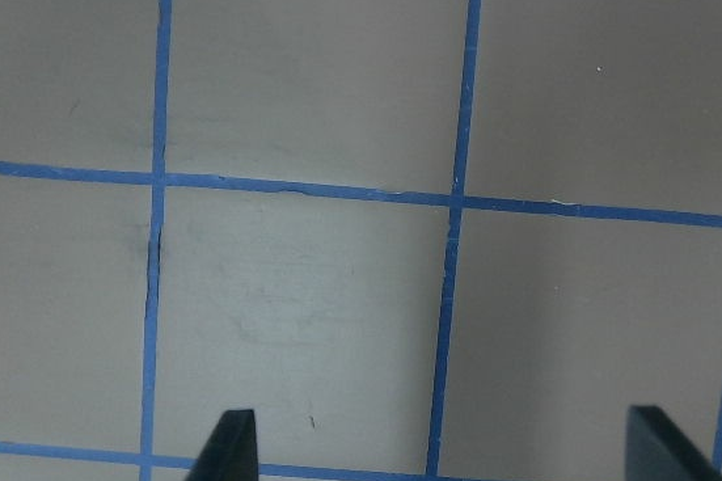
The blue tape grid at (329, 473): nearer than 0.75 meters to the end effector's fingertips? Write 1 for yes and 0 for no. Answer: 1
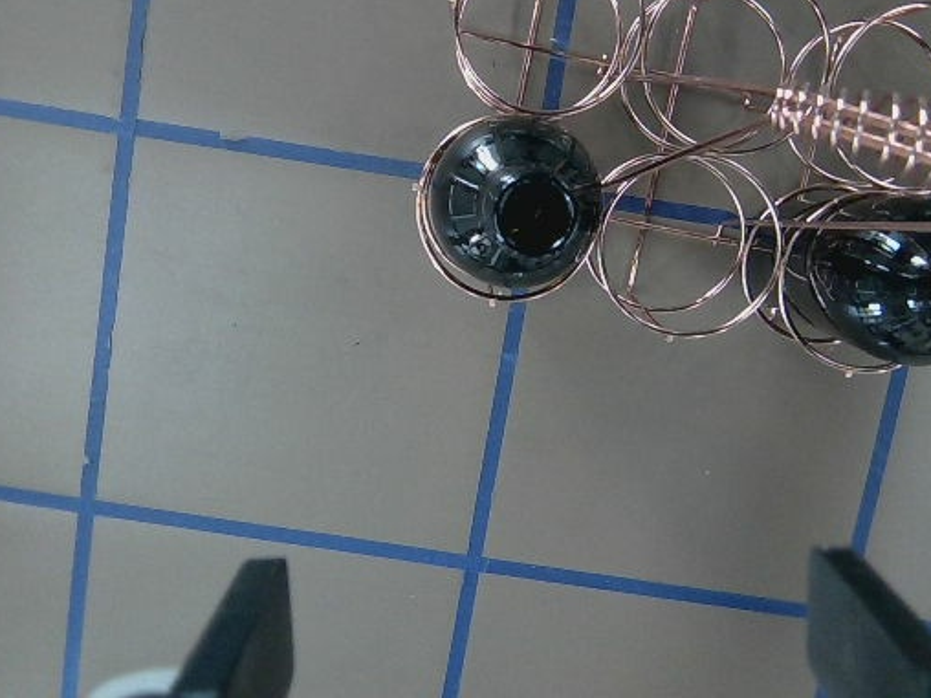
The bottle at (909, 295): nearer than 0.4 meters to the end effector's fingertips? Write 1 for yes and 0 for no. Answer: 1
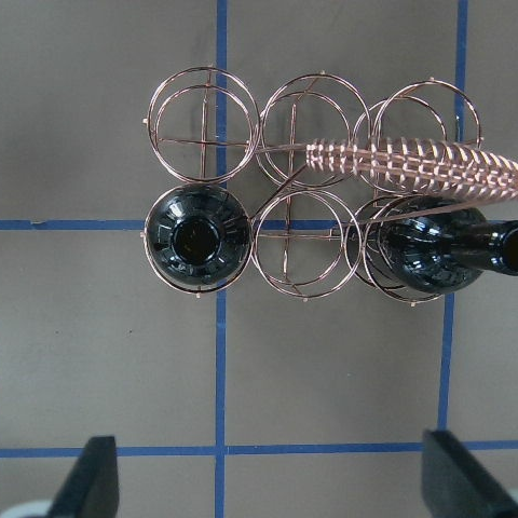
The bottle at (436, 253): nearer than 0.1 meters to the end effector's fingertips? Write 1 for yes and 0 for no. Answer: 0
